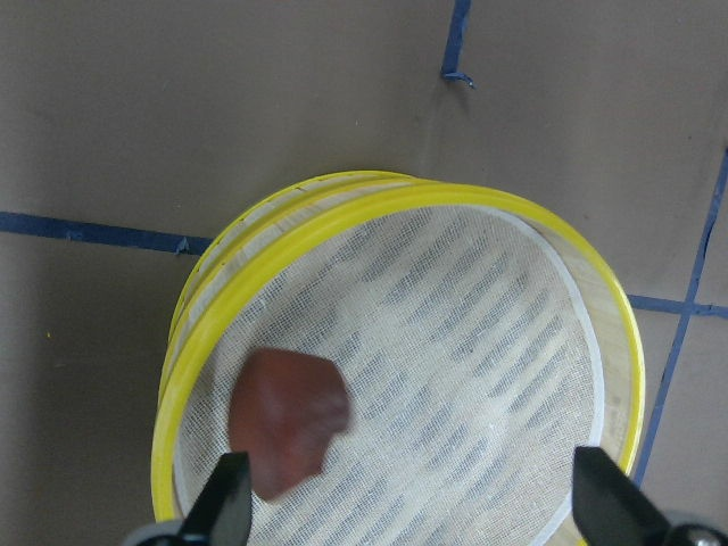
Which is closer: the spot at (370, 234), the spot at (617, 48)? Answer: Looks like the spot at (370, 234).
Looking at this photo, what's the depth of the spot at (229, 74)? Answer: About 28.1 centimeters from the camera.
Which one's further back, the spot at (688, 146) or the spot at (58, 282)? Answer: I'd go with the spot at (688, 146).
